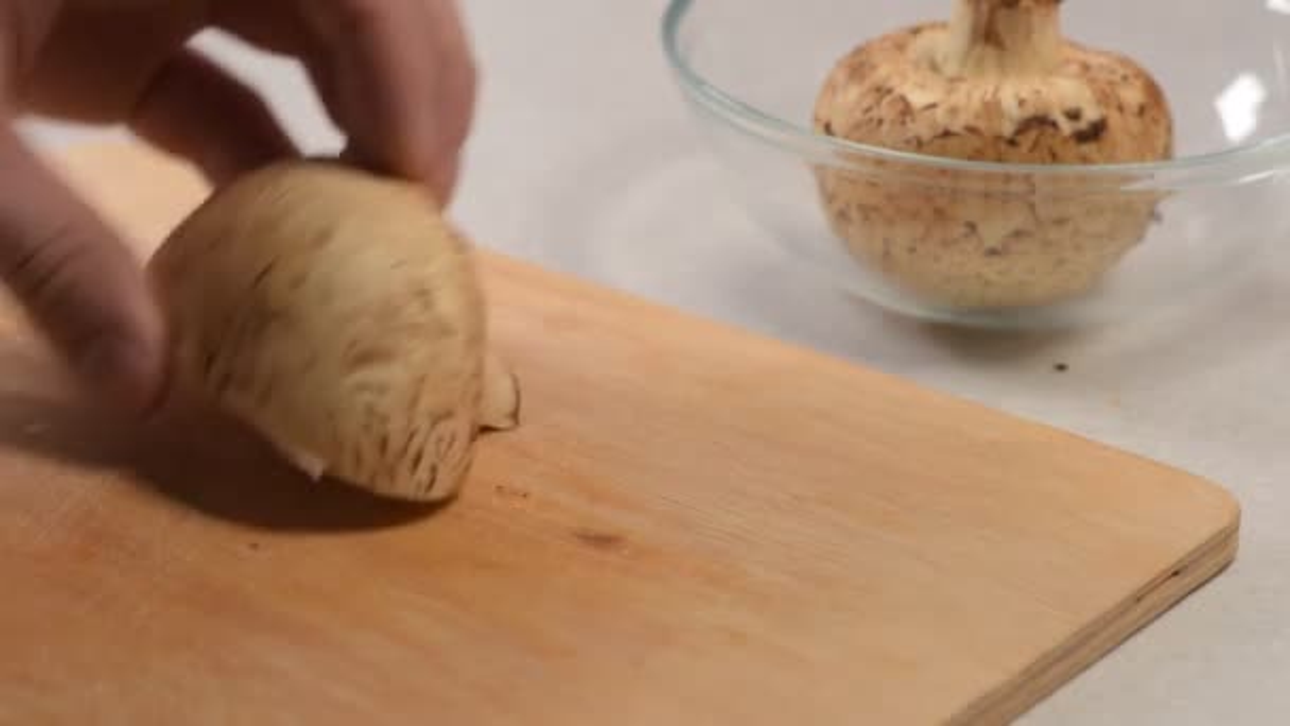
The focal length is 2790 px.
- How wide do my fingers need to spread to hold the mushroom @ (336, 325)?
- From the image, the width of the mushroom @ (336, 325) is estimated at 68 mm.
- how far away is the mushroom @ (336, 325) from the camera in this shot
- The depth of the mushroom @ (336, 325) is 519 mm.
